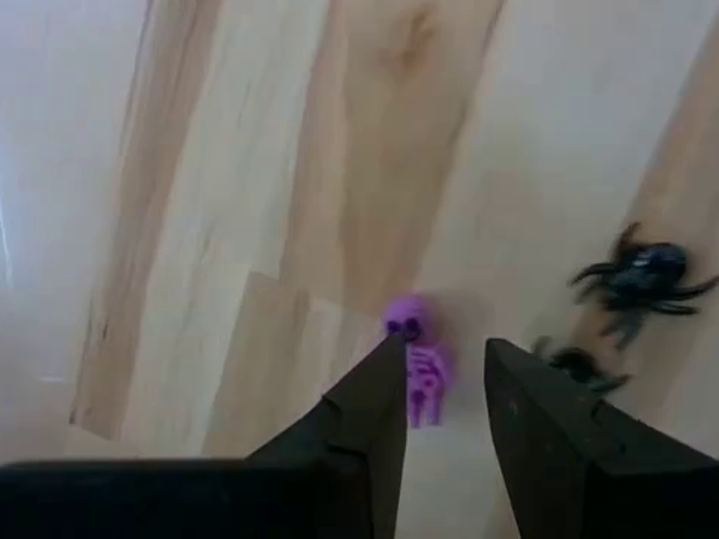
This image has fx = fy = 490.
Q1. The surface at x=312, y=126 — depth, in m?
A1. roughly 0.125 meters

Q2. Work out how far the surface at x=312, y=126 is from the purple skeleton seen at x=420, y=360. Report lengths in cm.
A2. roughly 6.7 centimeters

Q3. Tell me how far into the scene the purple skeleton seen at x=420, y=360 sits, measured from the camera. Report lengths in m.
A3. roughly 0.129 meters

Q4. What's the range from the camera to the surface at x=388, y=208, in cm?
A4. roughly 12.5 centimeters

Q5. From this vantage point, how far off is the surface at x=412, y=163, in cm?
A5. roughly 12.2 centimeters

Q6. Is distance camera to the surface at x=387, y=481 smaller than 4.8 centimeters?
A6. nope

